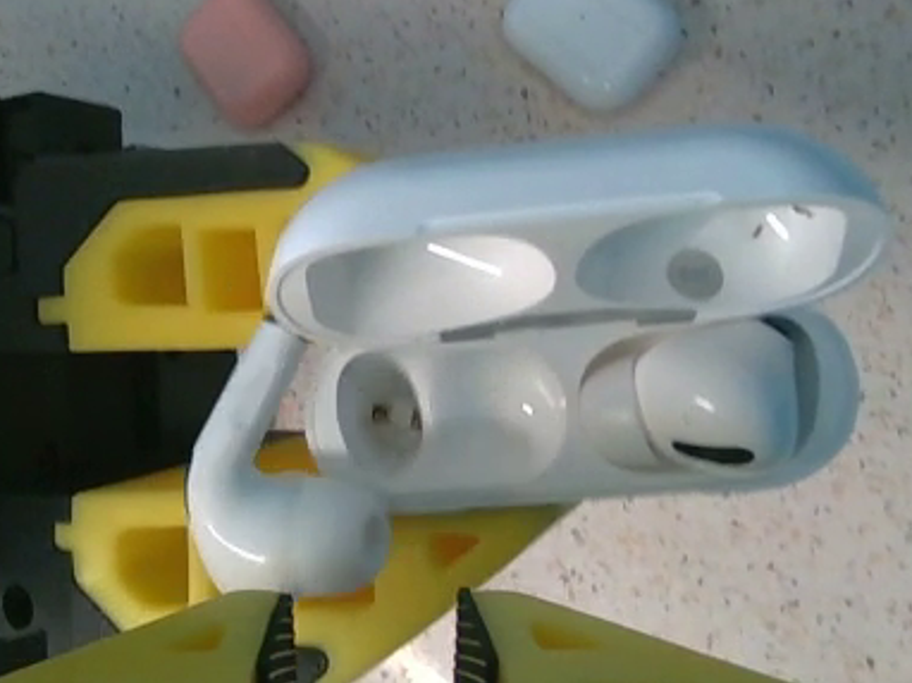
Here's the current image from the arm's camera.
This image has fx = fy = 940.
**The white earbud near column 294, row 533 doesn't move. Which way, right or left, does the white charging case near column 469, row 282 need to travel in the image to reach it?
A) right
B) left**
B

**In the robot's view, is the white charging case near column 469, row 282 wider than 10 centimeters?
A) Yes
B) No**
B

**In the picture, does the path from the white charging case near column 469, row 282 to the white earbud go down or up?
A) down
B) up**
A

